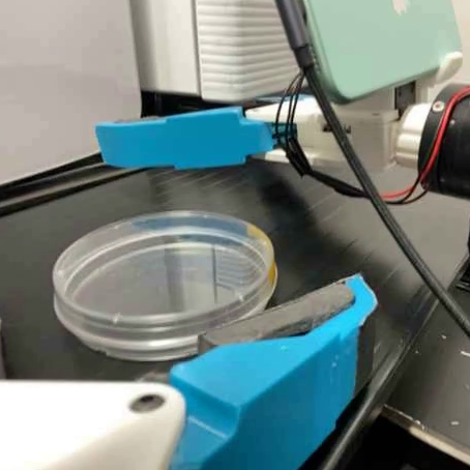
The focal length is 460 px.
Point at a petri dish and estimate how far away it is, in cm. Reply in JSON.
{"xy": [159, 319], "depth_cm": 17.0}
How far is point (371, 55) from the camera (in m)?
0.202
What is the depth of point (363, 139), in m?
0.253
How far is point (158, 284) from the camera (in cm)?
21.8
